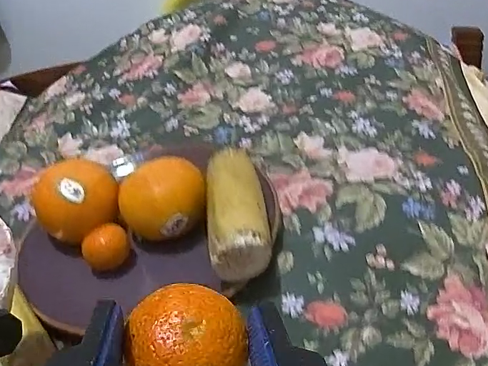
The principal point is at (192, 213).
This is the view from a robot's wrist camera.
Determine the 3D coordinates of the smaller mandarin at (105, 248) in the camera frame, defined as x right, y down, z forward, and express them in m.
-0.050, 0.026, 0.291
